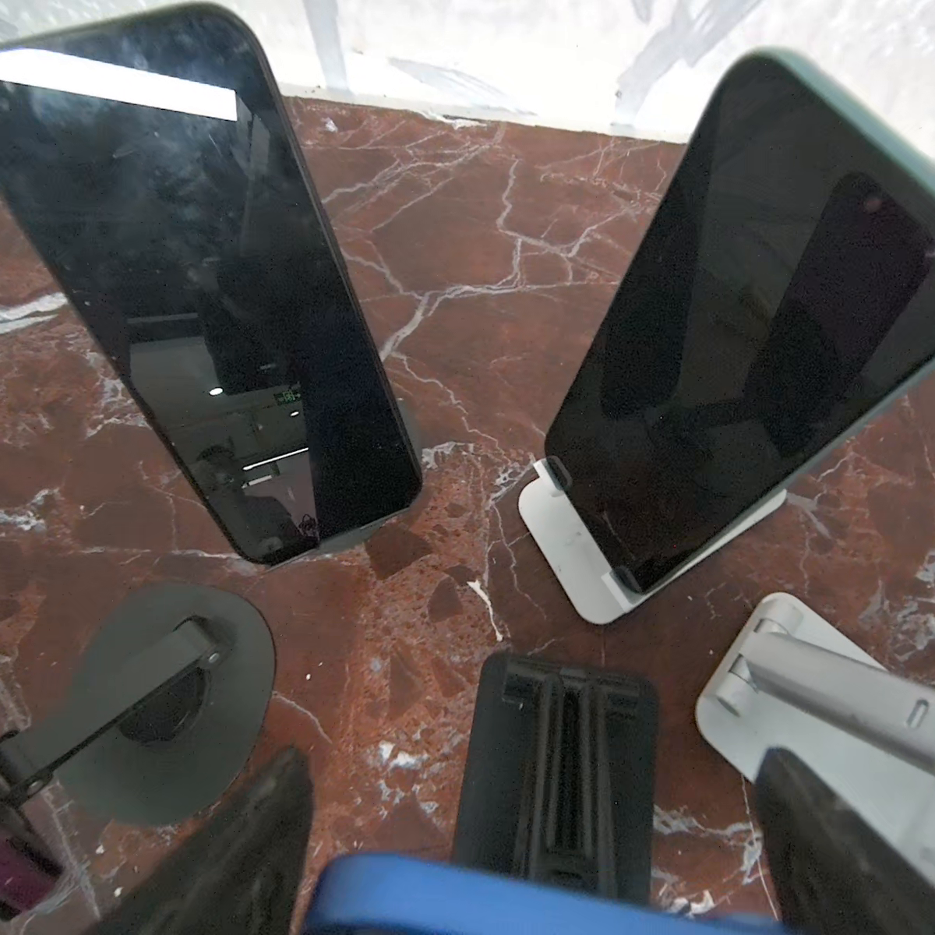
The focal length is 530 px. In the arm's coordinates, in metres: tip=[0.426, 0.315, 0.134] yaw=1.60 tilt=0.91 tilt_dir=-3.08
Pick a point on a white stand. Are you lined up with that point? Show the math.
White stand: at (583, 573)
Going straight down, the gripper lands at: (540, 761)
Gap right in the image ≈ 0.017 m
Gap up in the image ≈ 0.065 m
Image right, in the arm's axes = (cos(yaw), sin(yaw)) = (cos(1.60), sin(1.60)) = (-0.029, 1.000)
Image up, in the arm's axes = (-sin(yaw), cos(yaw)) = (-1.000, -0.029)
Move = gap right × image right + gap up × image up = 0.017 × (-0.029, 1.000) + 0.065 × (-1.000, -0.029) = (-0.065, 0.015) m
Goal = tip + move = (0.426, 0.315) + (-0.065, 0.015) = (0.361, 0.330) m
Distance to move = √((-0.065)² + 0.015²) = 0.067 m
Lined up (within 0.02 m)? 0.067 ≥ 0.02, so no
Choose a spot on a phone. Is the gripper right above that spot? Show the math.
Phone: at (121, 121)
Going straight down, the gripper lands at: (540, 761)
Gap right in the image ≈ -0.101 m
Gap up in the image ≈ 0.132 m
Image right, in the arm's axes = (cos(yaw), sin(yaw)) = (cos(1.60), sin(1.60)) = (-0.029, 1.000)
Image up, in the arm's axes = (-sin(yaw), cos(yaw)) = (-1.000, -0.029)
Move = gap right × image right + gap up × image up = -0.101 × (-0.029, 1.000) + 0.132 × (-1.000, -0.029) = (-0.129, -0.105) m
Goal = tip + move = (0.426, 0.315) + (-0.129, -0.105) = (0.297, 0.210) m
Distance to move = √((-0.129)² + (-0.105)²) = 0.166 m
Lined up (within 0.02 m)? 0.166 ≥ 0.02, so no
